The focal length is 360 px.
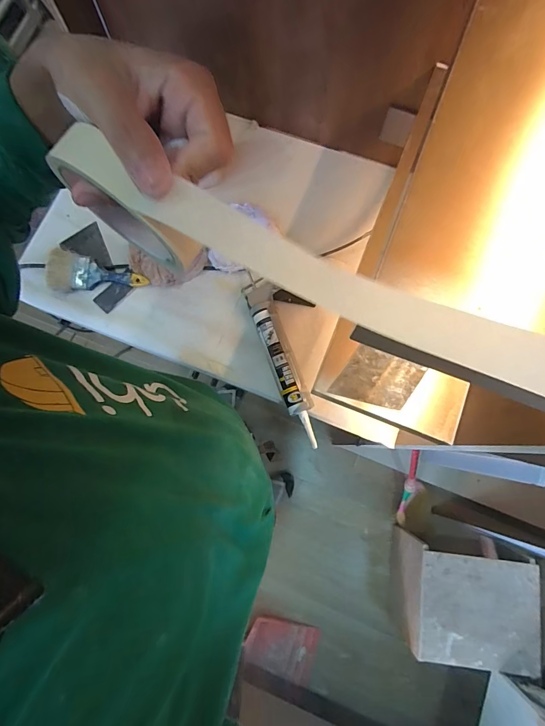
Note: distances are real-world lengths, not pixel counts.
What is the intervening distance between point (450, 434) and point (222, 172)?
2.478ft

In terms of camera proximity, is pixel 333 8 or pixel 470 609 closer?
pixel 333 8

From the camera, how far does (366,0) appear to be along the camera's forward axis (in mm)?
595

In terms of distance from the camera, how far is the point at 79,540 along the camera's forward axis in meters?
0.212

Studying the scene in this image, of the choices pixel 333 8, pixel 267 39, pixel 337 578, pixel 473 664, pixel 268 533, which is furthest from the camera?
pixel 337 578

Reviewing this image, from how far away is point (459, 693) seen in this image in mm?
1221

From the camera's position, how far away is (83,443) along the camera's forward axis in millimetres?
260

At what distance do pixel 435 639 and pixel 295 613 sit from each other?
482 millimetres

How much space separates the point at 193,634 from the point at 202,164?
0.298 meters

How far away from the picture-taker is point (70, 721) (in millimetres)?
168

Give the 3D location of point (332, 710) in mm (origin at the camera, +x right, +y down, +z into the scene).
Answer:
(207, 1191, 1236)

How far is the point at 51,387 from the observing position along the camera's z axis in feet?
0.900

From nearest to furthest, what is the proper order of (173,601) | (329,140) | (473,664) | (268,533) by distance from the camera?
(173,601) → (268,533) → (329,140) → (473,664)

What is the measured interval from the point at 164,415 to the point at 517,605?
1.264 m

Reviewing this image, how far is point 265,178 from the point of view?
838 mm

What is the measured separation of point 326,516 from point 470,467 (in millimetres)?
586

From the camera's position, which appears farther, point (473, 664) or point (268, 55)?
point (473, 664)

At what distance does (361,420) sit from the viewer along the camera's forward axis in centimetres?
69.7

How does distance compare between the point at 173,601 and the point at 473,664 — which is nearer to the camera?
the point at 173,601

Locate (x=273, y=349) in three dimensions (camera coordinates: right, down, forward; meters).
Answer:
(0.002, -0.025, 0.702)

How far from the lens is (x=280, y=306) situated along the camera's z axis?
30.06 inches

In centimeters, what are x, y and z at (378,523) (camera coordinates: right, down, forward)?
(41.5, 63.0, 141.1)

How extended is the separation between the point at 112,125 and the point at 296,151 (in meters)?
0.772
